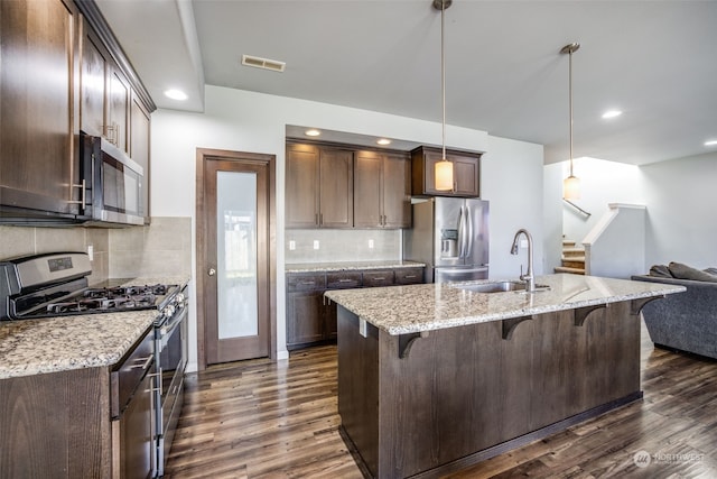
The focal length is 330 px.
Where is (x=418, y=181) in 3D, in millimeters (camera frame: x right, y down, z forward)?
(784, -762, 4320)

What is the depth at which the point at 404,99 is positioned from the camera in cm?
350

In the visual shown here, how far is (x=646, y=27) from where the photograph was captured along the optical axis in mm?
2332

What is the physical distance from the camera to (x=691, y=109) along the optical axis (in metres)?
3.90

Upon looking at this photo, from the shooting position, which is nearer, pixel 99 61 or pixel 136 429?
pixel 136 429

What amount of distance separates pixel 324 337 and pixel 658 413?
2868 millimetres

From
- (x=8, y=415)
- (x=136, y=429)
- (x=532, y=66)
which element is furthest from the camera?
(x=532, y=66)

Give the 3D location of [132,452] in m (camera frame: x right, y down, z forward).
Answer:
(-0.87, 0.82, 1.27)

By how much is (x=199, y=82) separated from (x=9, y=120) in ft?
5.50

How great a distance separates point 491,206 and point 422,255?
1430 mm

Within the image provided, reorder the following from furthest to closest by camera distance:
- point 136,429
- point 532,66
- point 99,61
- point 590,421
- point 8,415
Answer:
point 532,66 > point 590,421 > point 99,61 > point 136,429 > point 8,415

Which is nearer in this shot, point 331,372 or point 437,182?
point 437,182

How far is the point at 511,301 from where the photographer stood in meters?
1.83

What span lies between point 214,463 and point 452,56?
10.7 ft

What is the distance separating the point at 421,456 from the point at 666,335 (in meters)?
3.49

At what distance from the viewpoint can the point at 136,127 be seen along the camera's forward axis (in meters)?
2.48

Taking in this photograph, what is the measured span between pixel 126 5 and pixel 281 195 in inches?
74.6

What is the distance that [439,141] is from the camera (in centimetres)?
420

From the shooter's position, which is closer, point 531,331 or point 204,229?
point 531,331

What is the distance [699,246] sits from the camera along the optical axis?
634cm

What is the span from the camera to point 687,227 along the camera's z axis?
21.5 ft

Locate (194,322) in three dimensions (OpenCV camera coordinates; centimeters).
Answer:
(-152, 77, 306)

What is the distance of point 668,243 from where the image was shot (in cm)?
682
